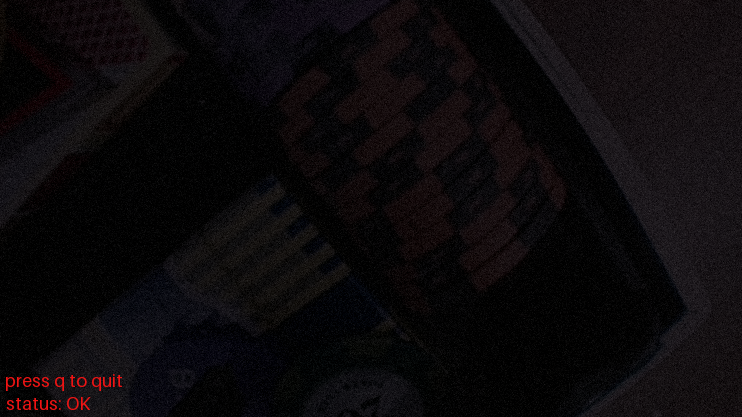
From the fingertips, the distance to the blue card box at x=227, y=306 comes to 3 centimetres.
